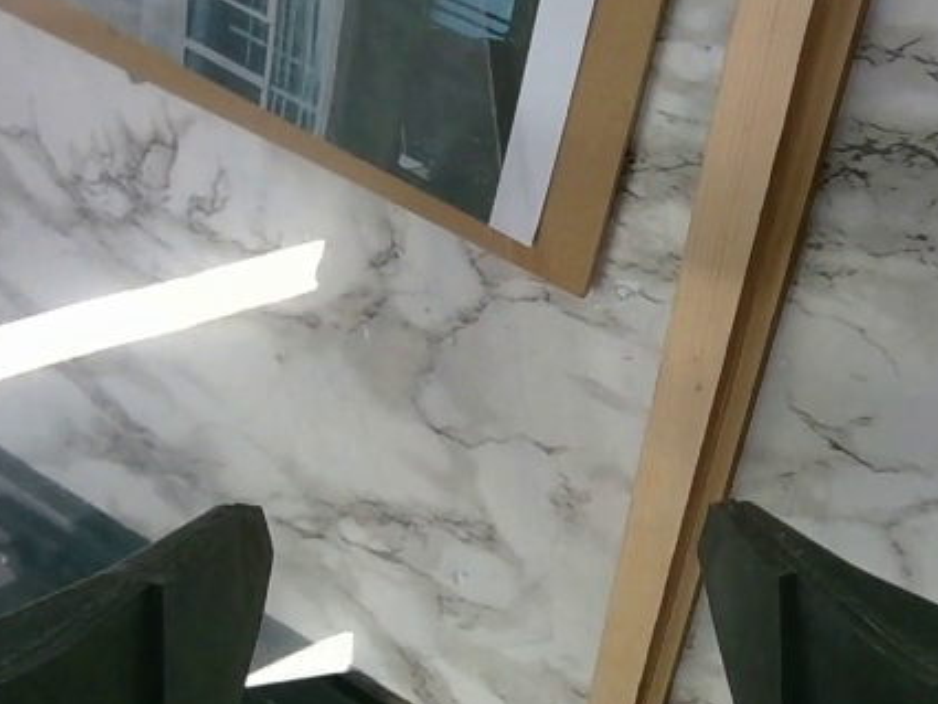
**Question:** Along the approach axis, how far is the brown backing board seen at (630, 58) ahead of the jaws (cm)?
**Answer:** About 10.3 cm

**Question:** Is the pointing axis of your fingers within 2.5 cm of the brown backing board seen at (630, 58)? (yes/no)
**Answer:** No

